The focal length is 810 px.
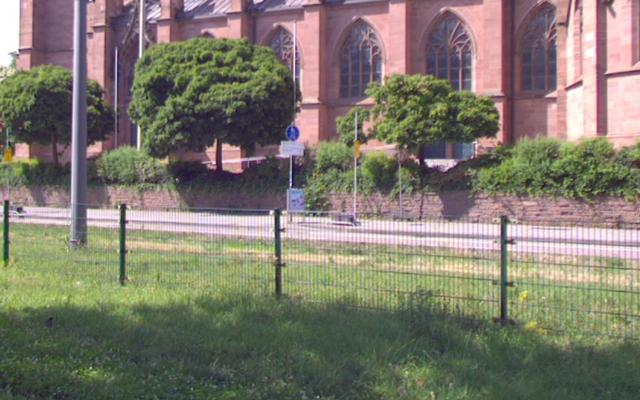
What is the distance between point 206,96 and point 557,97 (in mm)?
19549

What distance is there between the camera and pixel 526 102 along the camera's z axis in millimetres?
44780

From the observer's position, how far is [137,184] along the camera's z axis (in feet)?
130

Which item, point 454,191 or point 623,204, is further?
point 454,191

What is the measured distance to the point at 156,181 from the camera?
1537 inches

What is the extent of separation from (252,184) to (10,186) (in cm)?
1695

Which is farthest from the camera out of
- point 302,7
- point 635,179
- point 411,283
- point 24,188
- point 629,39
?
point 302,7

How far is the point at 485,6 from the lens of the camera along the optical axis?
44209 millimetres

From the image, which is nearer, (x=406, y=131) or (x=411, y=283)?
(x=411, y=283)

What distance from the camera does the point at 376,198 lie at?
33.0 m

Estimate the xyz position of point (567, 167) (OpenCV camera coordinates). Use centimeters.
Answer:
(821, -112, 2917)

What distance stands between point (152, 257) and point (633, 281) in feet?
27.2

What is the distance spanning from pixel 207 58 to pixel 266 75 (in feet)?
10.2

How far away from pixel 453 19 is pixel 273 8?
10741 mm

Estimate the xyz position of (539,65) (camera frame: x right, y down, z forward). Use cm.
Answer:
(1137, -696, 4491)

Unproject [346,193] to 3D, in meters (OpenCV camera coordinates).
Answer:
(0.95, -0.27, 33.59)

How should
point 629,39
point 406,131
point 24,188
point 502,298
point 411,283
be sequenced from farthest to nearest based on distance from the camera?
1. point 24,188
2. point 629,39
3. point 406,131
4. point 411,283
5. point 502,298

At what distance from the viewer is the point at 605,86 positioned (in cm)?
3571

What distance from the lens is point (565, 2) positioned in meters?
40.4

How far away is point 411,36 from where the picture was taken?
153ft

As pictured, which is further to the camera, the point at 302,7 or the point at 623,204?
the point at 302,7

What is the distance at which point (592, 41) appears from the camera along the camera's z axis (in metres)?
35.7

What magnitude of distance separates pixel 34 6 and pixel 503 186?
1729 inches
